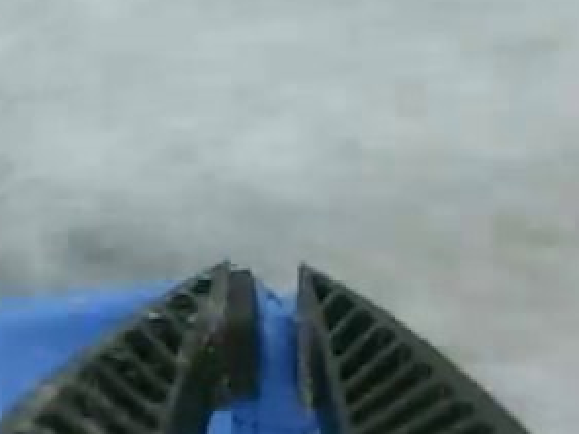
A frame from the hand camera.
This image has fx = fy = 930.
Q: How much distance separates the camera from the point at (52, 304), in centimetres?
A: Approximately 17.7 centimetres.
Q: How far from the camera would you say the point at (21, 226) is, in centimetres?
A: 18.1 centimetres from the camera.
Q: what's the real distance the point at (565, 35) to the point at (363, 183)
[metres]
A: I'd say 0.047 metres.
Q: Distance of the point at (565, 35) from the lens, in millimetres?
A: Somewhere near 171 millimetres.
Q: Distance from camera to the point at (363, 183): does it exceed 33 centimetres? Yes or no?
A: no
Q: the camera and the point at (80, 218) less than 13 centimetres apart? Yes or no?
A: no
